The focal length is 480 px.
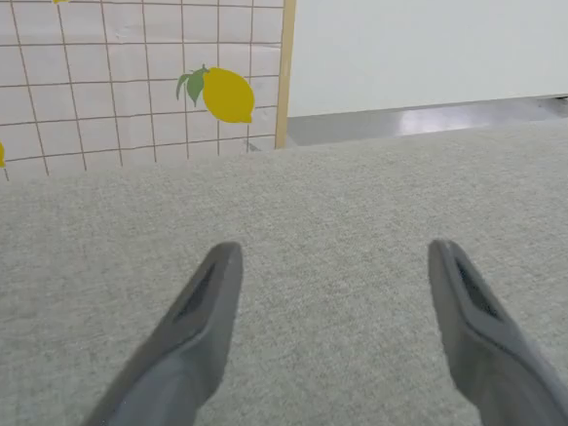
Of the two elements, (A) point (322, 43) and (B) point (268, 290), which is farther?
(A) point (322, 43)

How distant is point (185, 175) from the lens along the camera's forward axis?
8.97 inches

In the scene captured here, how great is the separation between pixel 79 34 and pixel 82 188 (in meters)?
0.485

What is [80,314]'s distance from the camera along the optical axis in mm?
142

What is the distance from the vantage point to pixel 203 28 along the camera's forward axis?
66.5cm

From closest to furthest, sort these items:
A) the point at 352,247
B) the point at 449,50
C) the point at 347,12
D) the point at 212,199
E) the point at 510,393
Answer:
the point at 510,393, the point at 352,247, the point at 212,199, the point at 347,12, the point at 449,50

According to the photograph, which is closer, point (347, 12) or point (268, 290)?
point (268, 290)

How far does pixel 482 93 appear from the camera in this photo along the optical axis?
46.93 inches

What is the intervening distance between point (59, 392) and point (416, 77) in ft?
3.572

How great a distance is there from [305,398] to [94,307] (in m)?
0.068

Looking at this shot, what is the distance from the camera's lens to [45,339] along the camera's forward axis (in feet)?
0.435

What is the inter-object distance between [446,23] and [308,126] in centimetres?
38.2

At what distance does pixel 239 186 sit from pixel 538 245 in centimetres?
13.1

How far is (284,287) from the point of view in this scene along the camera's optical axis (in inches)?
6.19

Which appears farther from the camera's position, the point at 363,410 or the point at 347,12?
the point at 347,12

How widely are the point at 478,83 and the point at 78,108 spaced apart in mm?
933

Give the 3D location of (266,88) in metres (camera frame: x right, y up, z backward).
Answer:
(-0.027, 0.195, -0.750)

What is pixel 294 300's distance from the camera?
152 millimetres

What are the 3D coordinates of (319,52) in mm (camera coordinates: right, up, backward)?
(69, 320, -952)

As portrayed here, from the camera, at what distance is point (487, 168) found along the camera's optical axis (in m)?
0.260

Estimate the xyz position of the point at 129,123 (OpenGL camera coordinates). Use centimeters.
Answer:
(-22.0, 12.8, -69.8)

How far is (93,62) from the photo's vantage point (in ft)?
2.088

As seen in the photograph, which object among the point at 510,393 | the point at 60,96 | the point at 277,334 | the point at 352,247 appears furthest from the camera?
the point at 60,96
